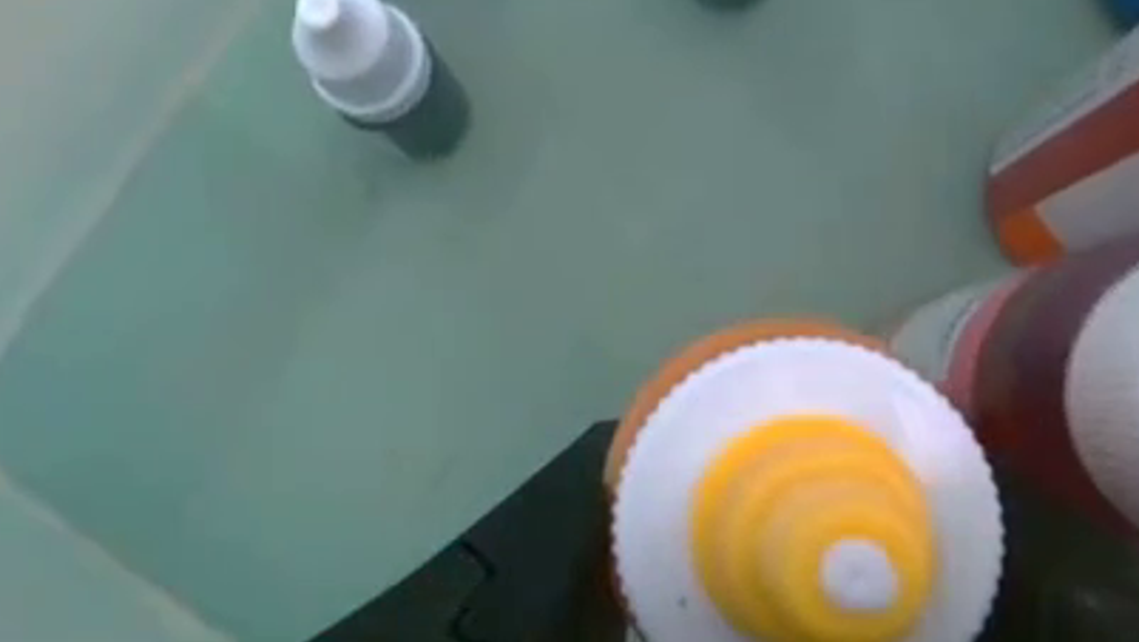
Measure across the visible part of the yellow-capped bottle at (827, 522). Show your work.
True span ≈ 2.9 cm
Opposite edges: (614, 522), (998, 522)
Span in the image = 998 - 614 = 384 px
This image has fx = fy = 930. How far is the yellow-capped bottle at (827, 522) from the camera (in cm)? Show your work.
Depth = focal length · true span / span in the image = 930 · 2.9 / 384 = 7.0 cm
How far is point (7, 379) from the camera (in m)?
0.170
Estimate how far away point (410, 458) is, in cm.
16.8
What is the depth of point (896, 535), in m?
0.062
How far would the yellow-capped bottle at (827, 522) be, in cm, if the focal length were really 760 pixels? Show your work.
Depth = focal length · true span / span in the image = 760 · 2.9 / 384 = 5.7 cm
